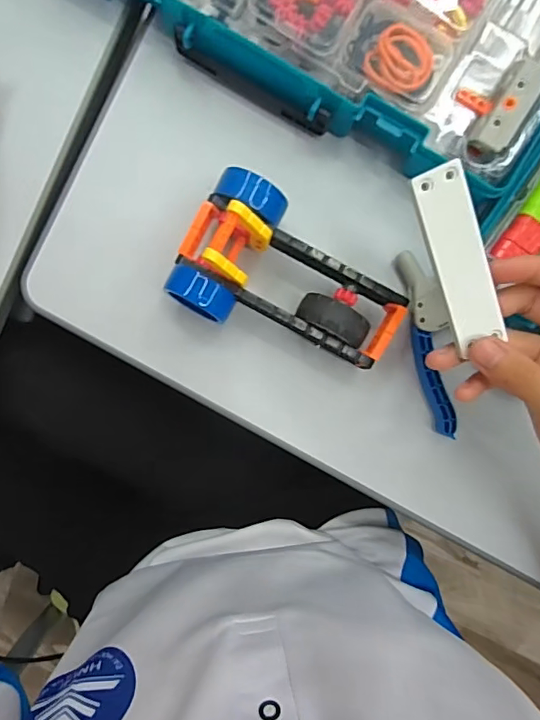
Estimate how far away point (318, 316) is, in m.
0.302
